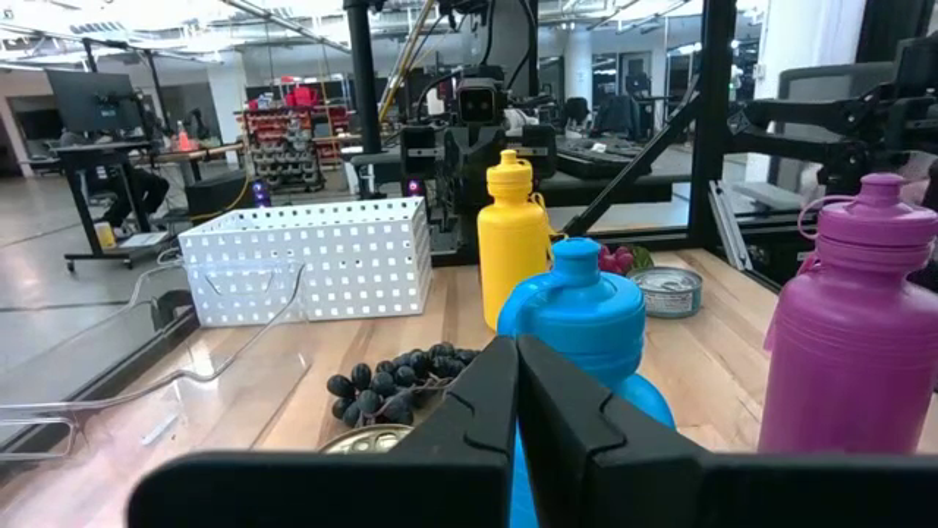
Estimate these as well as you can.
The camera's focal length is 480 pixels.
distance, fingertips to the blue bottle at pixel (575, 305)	7.6 cm
